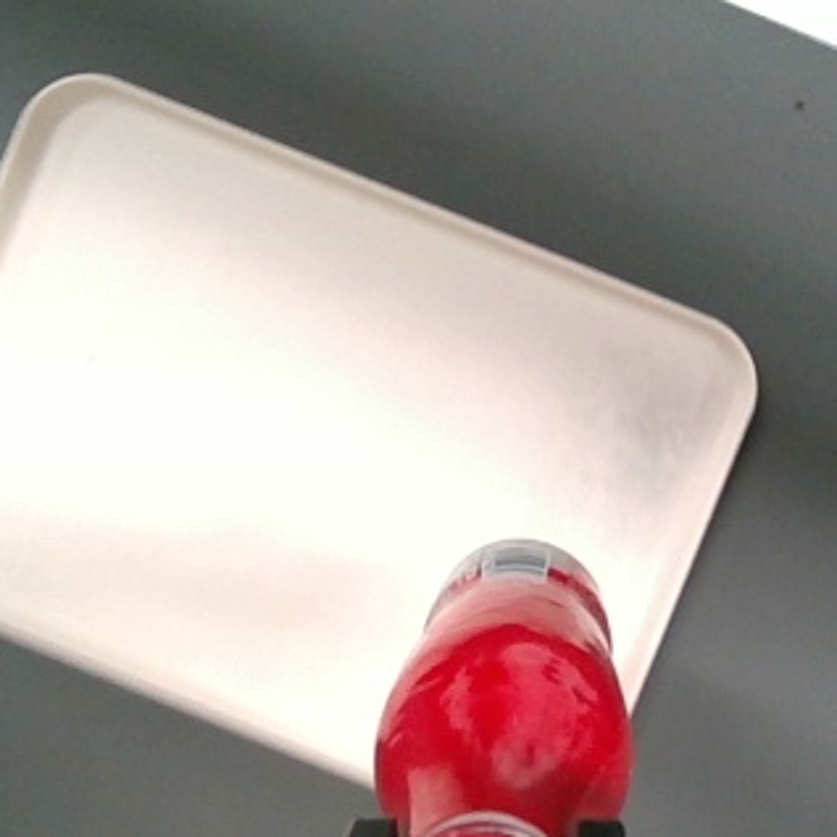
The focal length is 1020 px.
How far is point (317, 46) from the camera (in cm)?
48.4
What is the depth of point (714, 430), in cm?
48.6
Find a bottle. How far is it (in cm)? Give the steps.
Location: (504, 733)
Opposite edges: (382, 808), (619, 808)
Size in pixels = 619 - 382 = 237 px
Physical size: about 3.7 cm
Depth = focal length * physical size / size in pixels = 1020 * 3.7 / 237 = 15.9 cm
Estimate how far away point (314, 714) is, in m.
0.48
